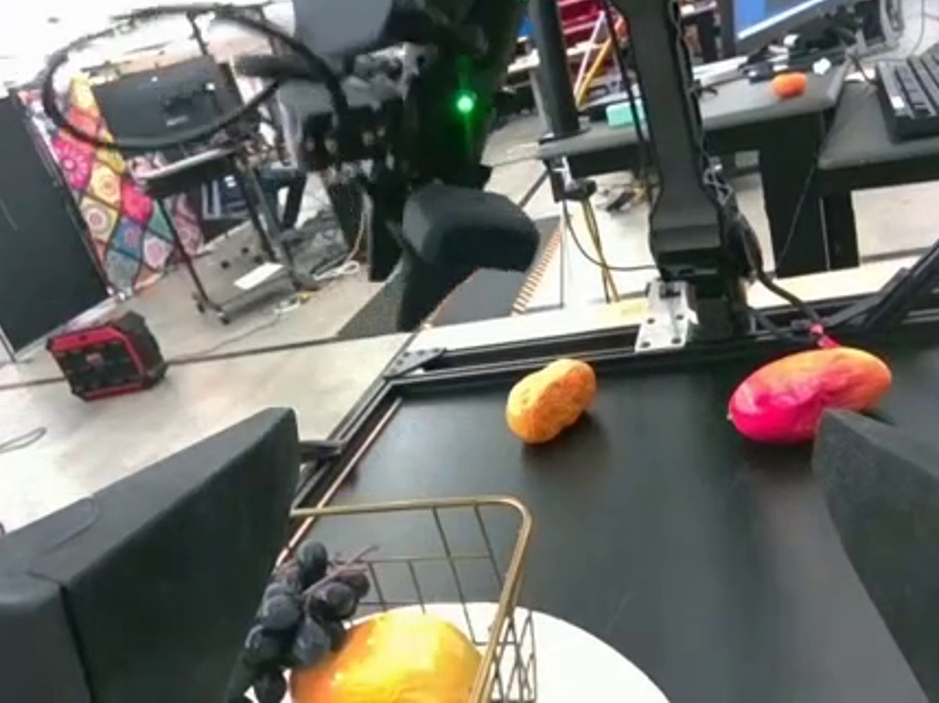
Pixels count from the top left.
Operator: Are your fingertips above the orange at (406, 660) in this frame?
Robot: Yes.
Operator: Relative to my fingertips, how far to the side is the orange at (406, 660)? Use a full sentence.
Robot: Lining my fingers up with the orange at (406, 660) takes a sideways move of 57 millimeters left.
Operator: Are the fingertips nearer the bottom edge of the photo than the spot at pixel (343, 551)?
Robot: No.
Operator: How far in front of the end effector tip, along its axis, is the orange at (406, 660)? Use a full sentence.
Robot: To be level with the orange at (406, 660), the gripper must still advance 181 millimeters.
